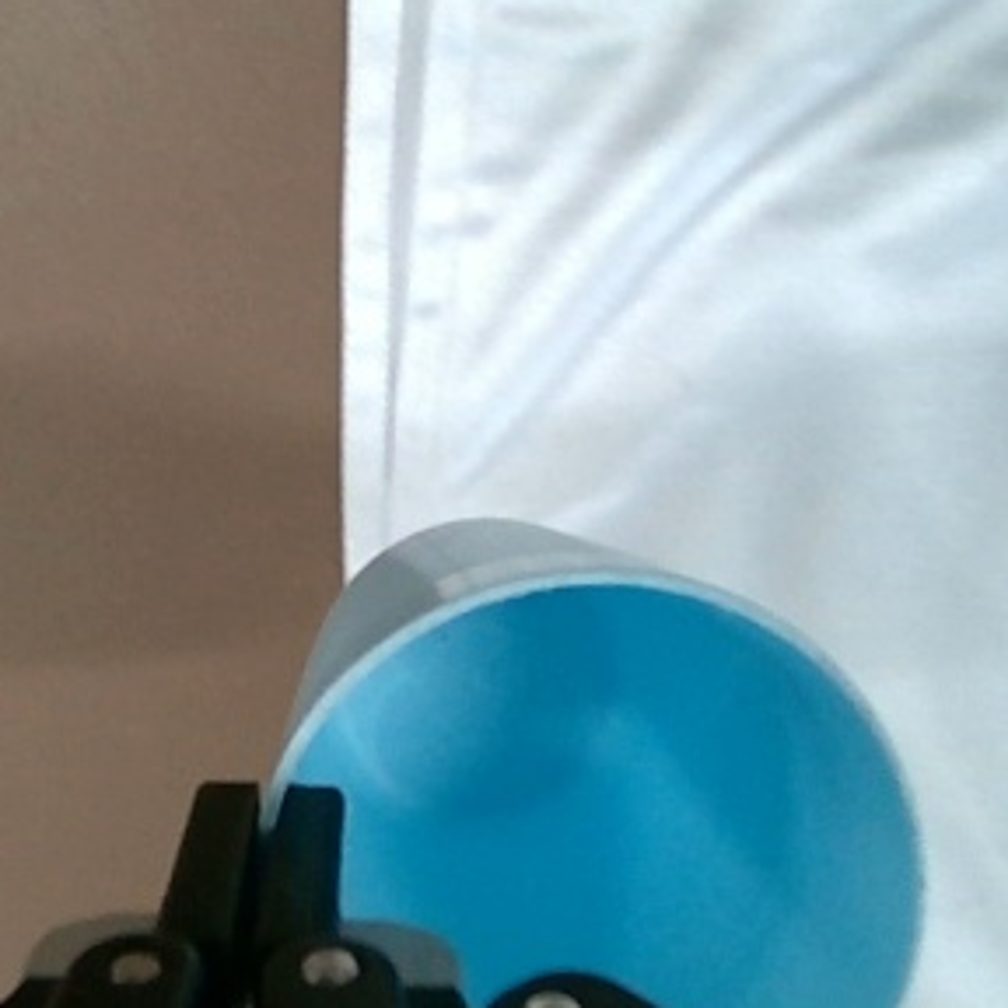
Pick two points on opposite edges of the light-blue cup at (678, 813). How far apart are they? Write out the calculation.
Physical size ≈ 7.7 cm
Opposite edges: (295, 709), (920, 879)
Size in the image = √((920 − 295)² + (879 − 709)²) = 648 px
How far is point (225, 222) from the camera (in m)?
0.300
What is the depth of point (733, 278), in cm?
29.8
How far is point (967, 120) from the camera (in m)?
0.288
